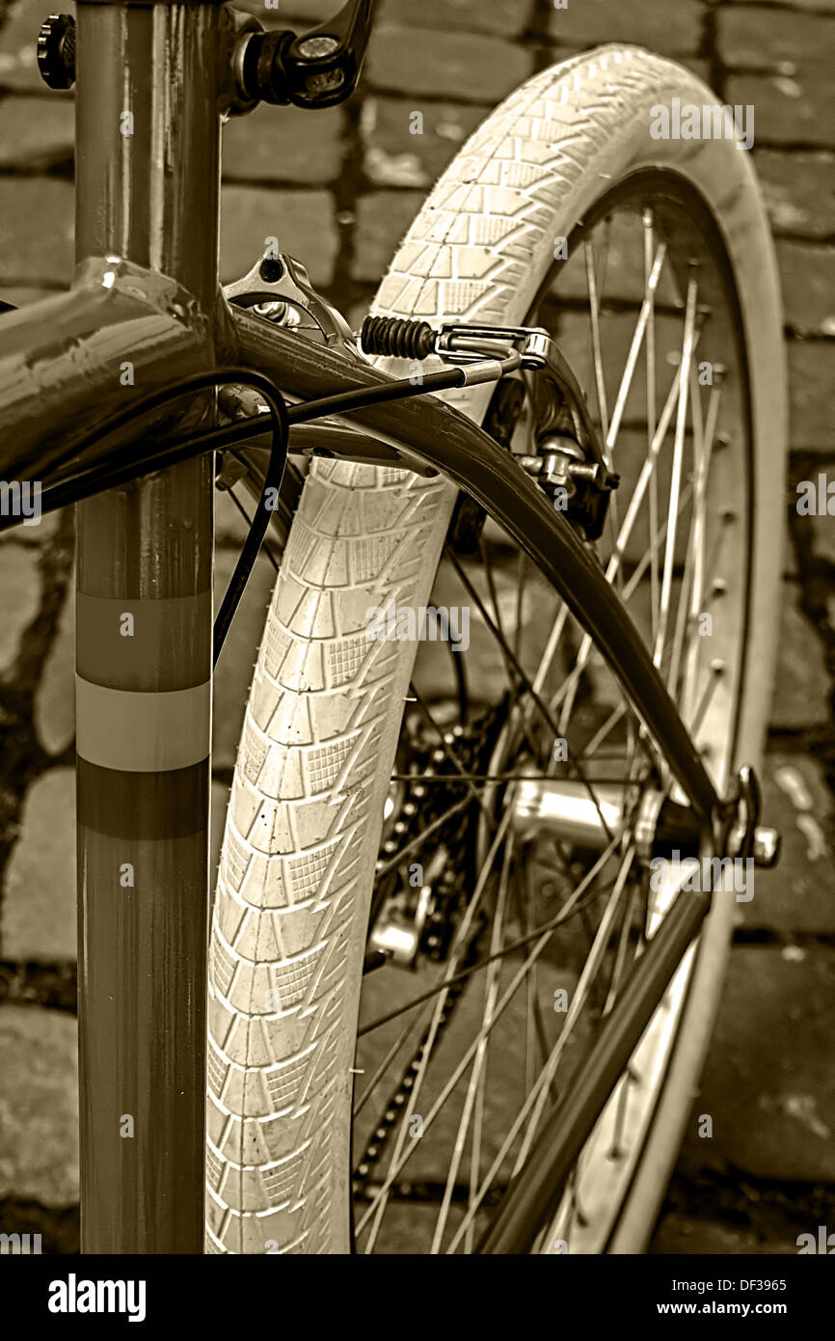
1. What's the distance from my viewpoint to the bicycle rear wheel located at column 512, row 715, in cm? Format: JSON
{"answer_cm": 98.1}
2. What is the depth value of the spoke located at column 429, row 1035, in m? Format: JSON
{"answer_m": 0.944}
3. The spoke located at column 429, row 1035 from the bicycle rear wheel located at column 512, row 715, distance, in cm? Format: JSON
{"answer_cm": 13.9}
